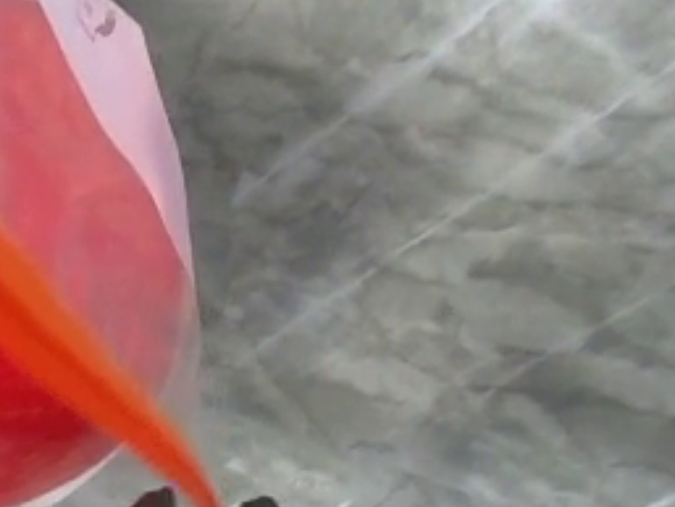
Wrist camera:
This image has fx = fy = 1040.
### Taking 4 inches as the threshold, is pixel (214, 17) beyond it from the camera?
yep

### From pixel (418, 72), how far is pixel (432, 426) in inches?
Estimated: 2.9 inches.

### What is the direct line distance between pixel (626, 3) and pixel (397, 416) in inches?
The distance is about 3.7 inches.

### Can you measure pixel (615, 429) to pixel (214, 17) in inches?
Around 4.7 inches, point to point.

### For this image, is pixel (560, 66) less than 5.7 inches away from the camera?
nope

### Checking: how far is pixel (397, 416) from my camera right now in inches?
About 8.9 inches.

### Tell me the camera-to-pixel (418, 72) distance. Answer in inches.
About 8.2 inches.

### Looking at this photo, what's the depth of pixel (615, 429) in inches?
Depth: 8.6 inches.

